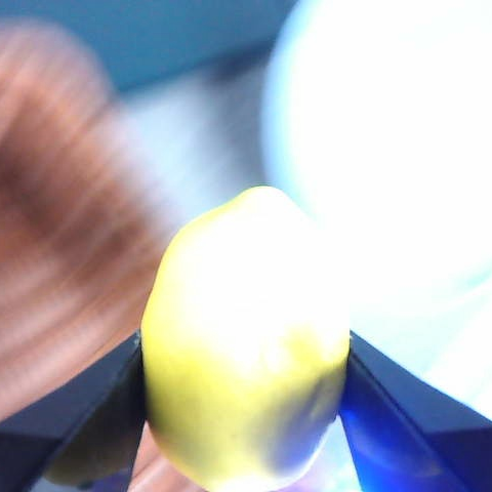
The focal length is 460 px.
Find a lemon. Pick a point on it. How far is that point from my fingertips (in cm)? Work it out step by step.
Where the fingertips would meet: at (242, 340), depth ≈ 13.3 cm
Lemon: at (245, 323), depth ≈ 9.8 cm
Ahead = object depth - fingertip depth = 9.8 - 13.3 = -3.5 cm
Right of the fingertips ≈ 0.1 cm
Down from the fingertips ≈ -1.1 cm
Straight-line distance = √(ahead² + right² + down²) = √((-3.5)² + 0.1² + (-1.1)²) = 3.7 cm
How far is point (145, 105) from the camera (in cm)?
29.5
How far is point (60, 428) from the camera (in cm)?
8.2
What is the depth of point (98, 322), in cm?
25.4
